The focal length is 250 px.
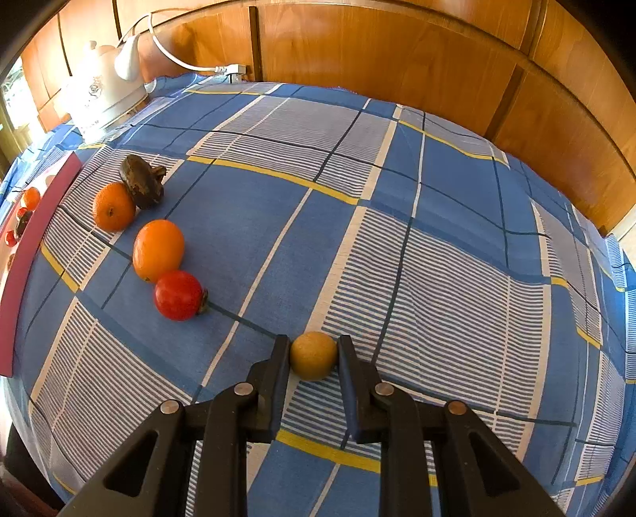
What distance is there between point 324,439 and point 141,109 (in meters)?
0.505

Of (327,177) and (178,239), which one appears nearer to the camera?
(178,239)

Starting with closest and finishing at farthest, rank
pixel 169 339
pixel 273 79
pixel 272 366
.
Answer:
1. pixel 272 366
2. pixel 169 339
3. pixel 273 79

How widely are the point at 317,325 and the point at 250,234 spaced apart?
0.073m

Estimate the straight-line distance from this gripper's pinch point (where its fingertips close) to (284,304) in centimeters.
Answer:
2.7

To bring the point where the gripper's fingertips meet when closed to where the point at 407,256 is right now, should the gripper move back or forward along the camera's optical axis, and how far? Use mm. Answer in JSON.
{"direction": "forward", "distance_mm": 20}

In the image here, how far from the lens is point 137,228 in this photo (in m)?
0.152

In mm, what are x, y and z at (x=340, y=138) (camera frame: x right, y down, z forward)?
(26, -132, 205)

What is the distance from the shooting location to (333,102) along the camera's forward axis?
244mm

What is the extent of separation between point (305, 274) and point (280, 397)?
0.073 metres

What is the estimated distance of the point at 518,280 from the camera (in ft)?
0.478

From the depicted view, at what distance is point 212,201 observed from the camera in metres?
0.164

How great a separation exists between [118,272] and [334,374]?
0.161m

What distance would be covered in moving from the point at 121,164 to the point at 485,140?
1.329ft

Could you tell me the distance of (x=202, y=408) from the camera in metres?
0.070

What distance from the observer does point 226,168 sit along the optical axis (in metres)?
0.182

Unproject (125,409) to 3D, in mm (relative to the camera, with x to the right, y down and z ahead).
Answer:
(-109, 76, 95)

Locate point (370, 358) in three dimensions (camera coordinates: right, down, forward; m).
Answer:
(0.030, 0.042, 0.120)

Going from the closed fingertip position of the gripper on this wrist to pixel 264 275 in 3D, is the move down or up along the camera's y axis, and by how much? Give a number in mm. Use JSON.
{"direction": "up", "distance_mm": 38}

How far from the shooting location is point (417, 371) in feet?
0.383

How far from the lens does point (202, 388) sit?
0.354 feet

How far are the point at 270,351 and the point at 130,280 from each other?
10.9cm

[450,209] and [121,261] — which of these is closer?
[121,261]

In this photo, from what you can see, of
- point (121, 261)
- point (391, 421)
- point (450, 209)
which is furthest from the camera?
point (450, 209)

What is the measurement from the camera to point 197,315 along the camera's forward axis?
12.6 cm

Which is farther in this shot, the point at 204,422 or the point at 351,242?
the point at 351,242

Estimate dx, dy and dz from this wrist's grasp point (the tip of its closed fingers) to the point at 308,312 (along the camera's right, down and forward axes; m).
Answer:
(-0.004, -0.018, 0.001)
